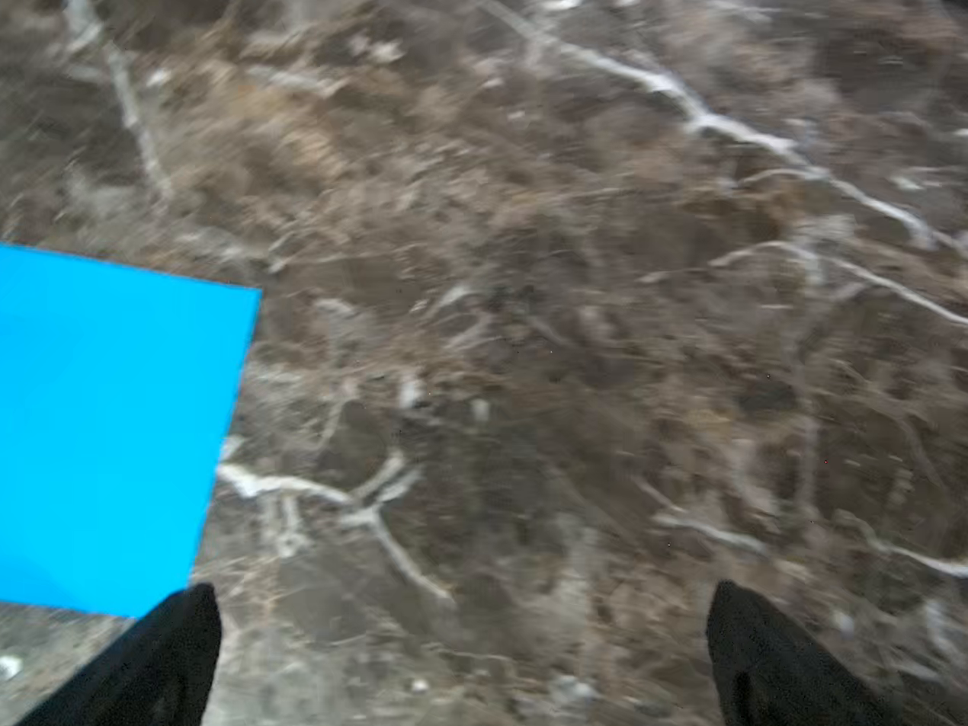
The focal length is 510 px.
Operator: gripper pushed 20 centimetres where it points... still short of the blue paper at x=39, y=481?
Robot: nope
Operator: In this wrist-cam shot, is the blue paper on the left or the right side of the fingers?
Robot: left
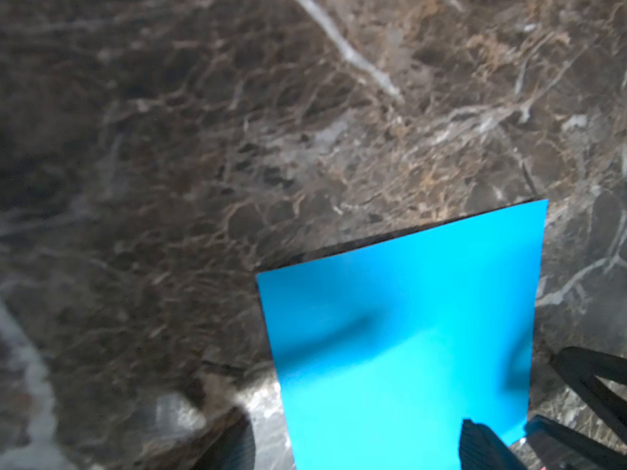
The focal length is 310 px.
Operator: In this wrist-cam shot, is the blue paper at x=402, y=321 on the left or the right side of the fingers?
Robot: right
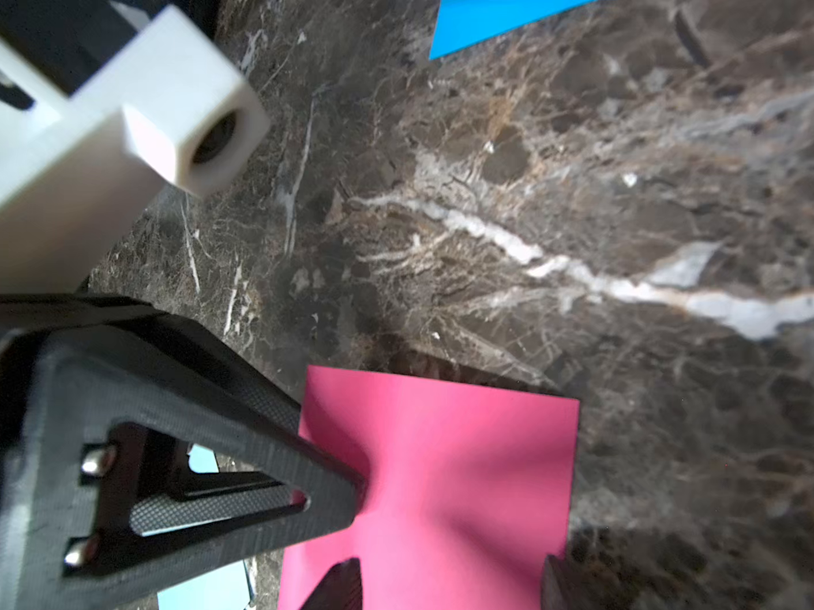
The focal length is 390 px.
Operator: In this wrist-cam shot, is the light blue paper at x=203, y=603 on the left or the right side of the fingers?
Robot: left
